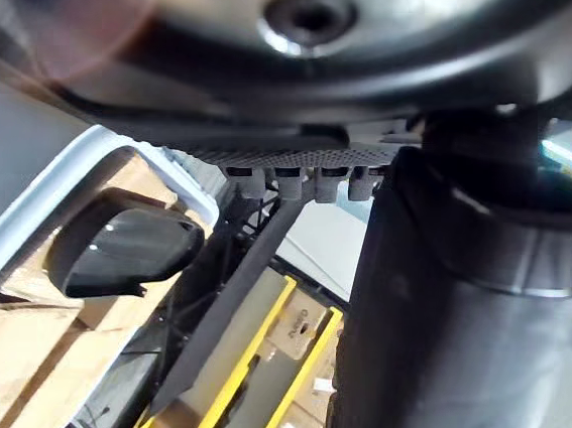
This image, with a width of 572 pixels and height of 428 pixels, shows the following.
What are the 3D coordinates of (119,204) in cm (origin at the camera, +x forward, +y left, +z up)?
(41.2, 21.6, 1.1)

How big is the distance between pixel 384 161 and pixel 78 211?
42.0 cm

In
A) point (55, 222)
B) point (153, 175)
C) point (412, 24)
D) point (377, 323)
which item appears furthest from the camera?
point (153, 175)

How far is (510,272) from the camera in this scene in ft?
0.143

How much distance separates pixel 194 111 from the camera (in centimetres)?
5.6

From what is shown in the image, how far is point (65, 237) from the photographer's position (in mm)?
393

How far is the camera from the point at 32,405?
541 mm

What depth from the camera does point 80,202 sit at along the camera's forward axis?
39.4cm

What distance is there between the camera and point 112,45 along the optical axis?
0.147ft

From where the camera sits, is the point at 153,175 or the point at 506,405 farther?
the point at 153,175

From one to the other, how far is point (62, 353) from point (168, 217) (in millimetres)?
310

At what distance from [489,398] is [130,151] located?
1.569 feet

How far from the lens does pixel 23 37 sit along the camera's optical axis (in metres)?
0.037

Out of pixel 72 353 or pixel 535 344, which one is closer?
pixel 535 344

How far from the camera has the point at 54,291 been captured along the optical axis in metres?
0.451

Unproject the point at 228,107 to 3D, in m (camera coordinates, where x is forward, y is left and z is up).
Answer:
(0.053, 0.010, 0.018)

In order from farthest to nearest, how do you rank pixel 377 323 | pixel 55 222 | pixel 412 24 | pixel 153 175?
pixel 153 175 > pixel 55 222 > pixel 377 323 > pixel 412 24

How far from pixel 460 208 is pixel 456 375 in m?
0.029

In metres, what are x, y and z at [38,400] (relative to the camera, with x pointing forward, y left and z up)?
(0.547, 0.434, -0.329)

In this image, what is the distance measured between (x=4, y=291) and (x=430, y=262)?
1.642 ft

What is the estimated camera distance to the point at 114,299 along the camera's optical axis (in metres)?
0.591

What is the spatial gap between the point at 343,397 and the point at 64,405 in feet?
2.664

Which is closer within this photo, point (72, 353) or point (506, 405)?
point (506, 405)
